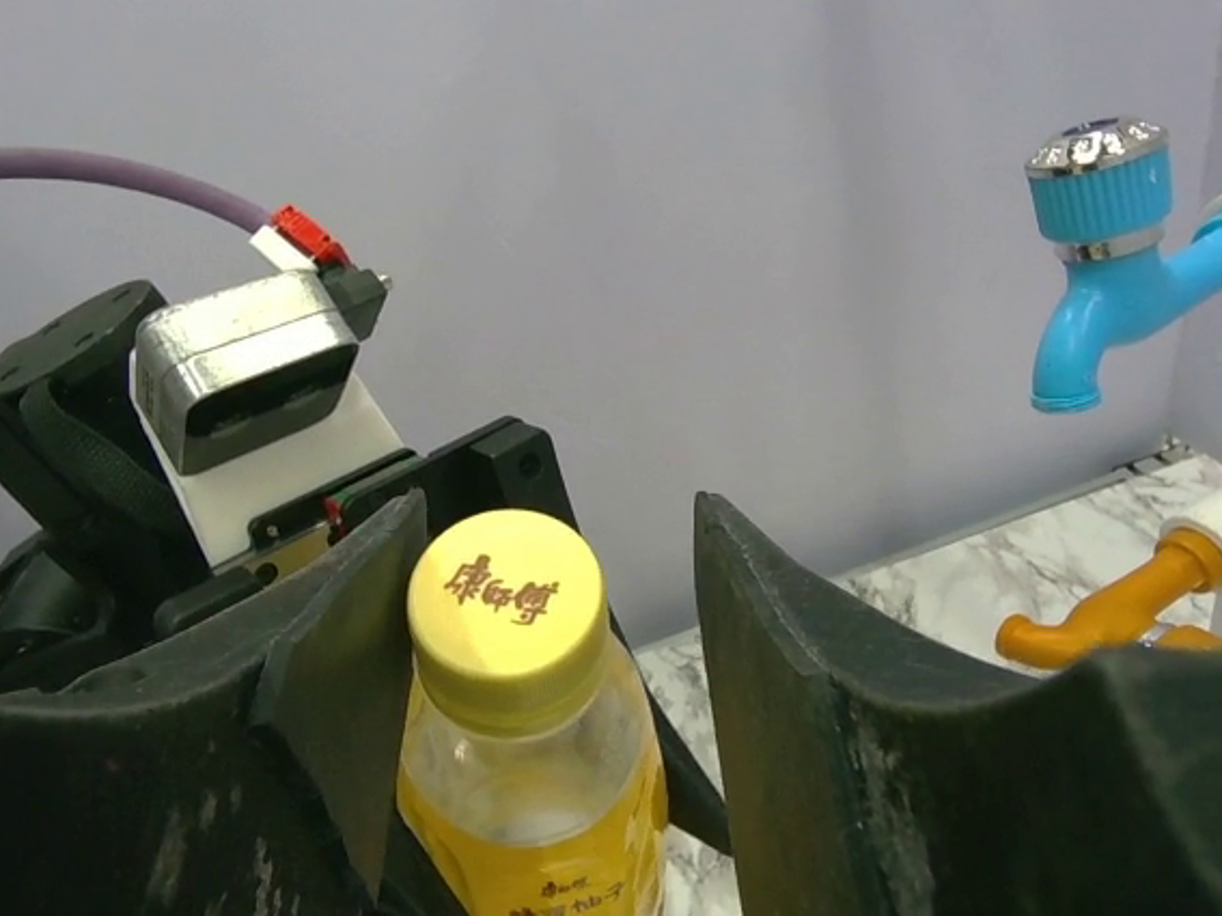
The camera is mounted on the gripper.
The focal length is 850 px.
> Tell me whether the bottle needs to go down or up in the image to reach the small round yellow plastic cap @ (507, 591).
[A] down
[B] up
B
> is the small round yellow plastic cap @ (507, 591) more than 40 mm across
[A] Yes
[B] No
B
